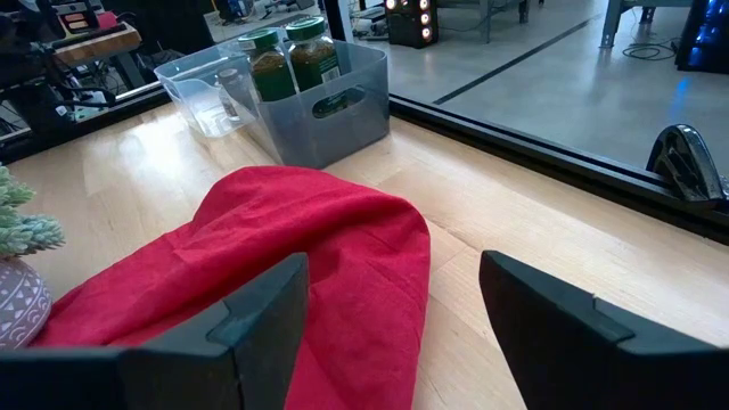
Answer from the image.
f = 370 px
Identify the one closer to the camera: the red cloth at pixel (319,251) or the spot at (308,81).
the red cloth at pixel (319,251)

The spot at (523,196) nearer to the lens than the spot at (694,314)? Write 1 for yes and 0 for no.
0

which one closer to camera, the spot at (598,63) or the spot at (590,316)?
the spot at (590,316)

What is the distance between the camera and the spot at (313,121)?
about 13.6 inches

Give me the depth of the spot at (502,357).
about 7.6 inches

